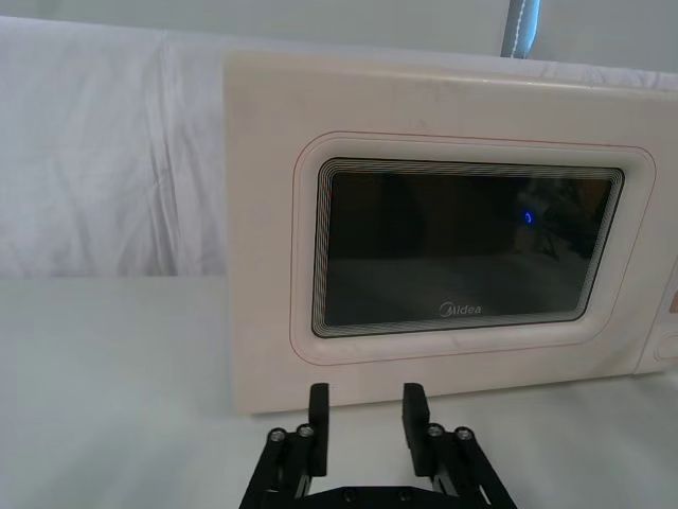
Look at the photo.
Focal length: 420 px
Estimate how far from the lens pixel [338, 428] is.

About 315 millimetres.

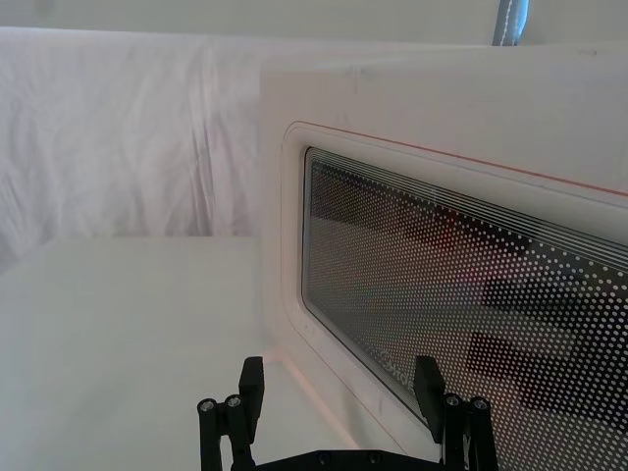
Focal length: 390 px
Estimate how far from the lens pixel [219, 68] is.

About 601 millimetres.

